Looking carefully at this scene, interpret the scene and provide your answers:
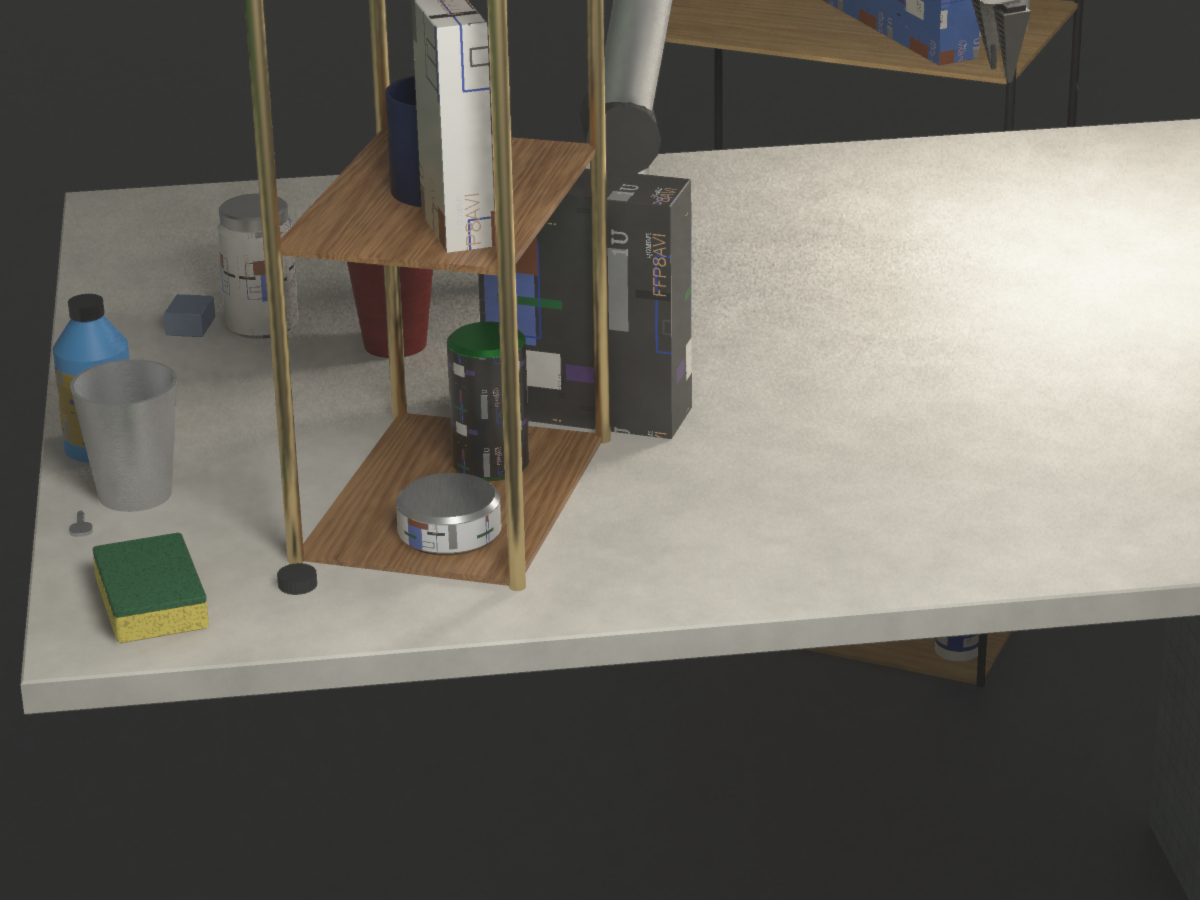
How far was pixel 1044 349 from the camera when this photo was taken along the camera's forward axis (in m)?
2.649

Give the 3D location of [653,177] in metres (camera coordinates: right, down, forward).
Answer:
(0.046, -0.234, 2.457)

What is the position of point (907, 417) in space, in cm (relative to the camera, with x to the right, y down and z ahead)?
(27.2, -2.9, 253.0)

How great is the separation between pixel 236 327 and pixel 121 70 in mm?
3639

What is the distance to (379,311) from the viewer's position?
263.0 centimetres

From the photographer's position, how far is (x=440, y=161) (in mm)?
2151

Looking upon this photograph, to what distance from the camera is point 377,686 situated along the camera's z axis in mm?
3940

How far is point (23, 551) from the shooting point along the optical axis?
4298 mm

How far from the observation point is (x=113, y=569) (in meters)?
2.252

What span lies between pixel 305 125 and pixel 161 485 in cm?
355.8

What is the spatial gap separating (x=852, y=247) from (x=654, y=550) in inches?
25.57

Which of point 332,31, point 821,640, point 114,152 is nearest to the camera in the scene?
point 821,640

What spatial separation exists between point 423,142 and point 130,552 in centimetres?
40.4

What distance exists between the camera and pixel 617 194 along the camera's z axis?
7.952 feet

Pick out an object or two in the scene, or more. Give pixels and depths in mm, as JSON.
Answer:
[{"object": "box", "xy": [454, 123], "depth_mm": 2132}, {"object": "cap", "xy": [297, 579], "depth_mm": 2268}]

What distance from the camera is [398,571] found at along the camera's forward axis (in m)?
2.298

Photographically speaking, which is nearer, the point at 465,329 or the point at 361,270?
the point at 465,329

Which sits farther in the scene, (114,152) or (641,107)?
(114,152)
